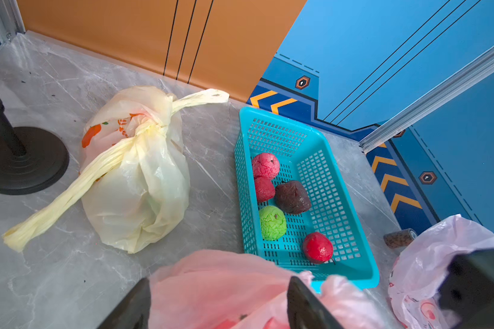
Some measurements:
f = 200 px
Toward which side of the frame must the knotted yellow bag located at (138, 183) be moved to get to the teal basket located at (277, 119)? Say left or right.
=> right
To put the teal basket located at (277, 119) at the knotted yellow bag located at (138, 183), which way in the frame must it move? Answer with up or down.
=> down
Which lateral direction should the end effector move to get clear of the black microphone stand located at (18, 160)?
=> right
